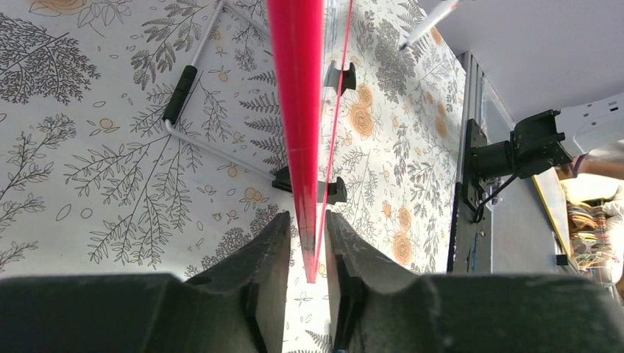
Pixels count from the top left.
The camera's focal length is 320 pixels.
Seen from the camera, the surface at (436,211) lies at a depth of 18.9 inches.
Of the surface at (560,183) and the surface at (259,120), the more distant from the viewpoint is the surface at (560,183).
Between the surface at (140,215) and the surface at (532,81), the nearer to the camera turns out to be the surface at (140,215).
